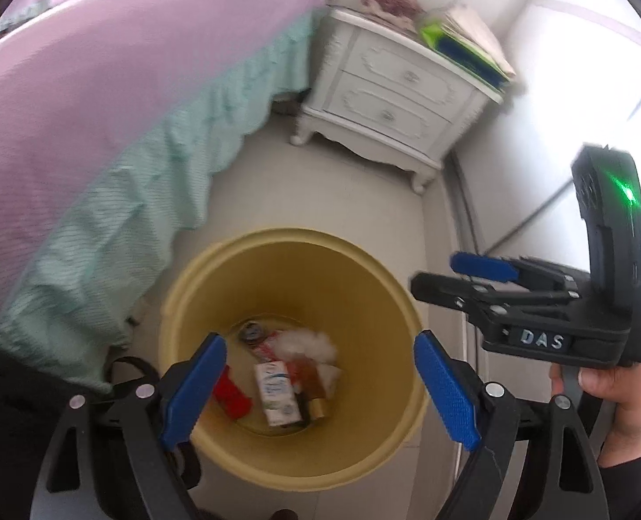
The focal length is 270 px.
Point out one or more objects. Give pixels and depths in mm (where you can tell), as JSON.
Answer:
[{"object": "red wrapper", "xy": [230, 395], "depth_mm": 395}, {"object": "purple cover", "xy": [77, 102]}, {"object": "orange bottle", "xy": [309, 377], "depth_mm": 462}, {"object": "white nightstand", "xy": [398, 102], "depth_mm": 644}, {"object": "yellow trash bin", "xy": [390, 304], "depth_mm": 330}, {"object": "white carton", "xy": [277, 394], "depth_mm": 408}]

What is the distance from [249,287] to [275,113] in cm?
76.5

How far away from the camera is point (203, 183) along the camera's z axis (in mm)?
427

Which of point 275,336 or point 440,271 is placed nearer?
point 275,336

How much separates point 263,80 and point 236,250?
0.415 meters

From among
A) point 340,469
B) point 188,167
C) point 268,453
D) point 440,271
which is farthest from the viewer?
point 440,271

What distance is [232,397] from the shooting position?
0.395 m

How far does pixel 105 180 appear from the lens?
18.9 centimetres

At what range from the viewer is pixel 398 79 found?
586mm

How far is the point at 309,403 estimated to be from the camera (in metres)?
0.437

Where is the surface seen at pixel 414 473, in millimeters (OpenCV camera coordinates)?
(211, 478, 437)

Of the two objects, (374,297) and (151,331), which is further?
(151,331)

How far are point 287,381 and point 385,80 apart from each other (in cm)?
74.9

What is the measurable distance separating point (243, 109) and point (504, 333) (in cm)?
53.1

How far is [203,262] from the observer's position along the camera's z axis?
258 mm

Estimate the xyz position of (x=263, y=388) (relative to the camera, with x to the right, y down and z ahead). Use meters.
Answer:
(-0.094, 0.211, 0.405)

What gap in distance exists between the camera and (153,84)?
189 millimetres

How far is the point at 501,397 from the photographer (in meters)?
0.062
